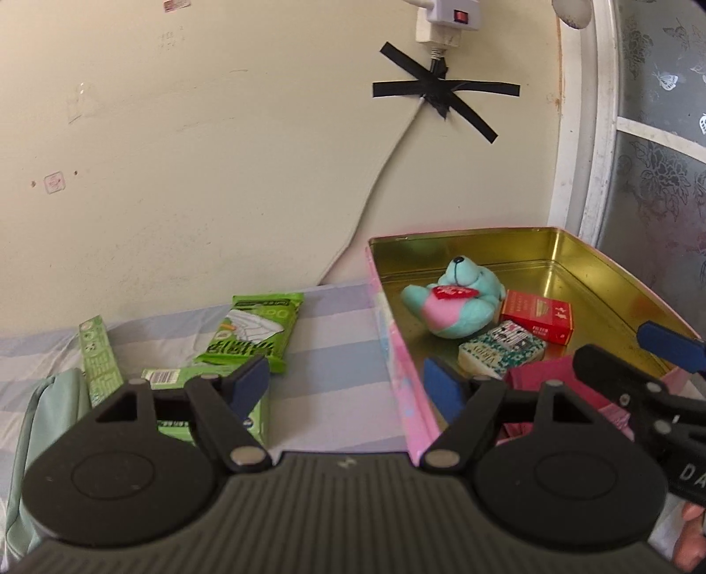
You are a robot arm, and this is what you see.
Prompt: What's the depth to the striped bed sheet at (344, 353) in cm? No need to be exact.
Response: 32

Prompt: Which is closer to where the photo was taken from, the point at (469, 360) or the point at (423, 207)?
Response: point at (469, 360)

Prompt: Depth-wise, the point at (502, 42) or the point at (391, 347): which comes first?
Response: point at (391, 347)

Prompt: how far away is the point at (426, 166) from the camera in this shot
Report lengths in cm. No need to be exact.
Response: 40

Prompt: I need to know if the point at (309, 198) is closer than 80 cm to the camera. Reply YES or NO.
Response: YES

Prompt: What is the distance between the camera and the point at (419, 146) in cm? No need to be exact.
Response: 39

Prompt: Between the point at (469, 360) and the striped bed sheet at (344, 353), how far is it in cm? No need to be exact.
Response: 12

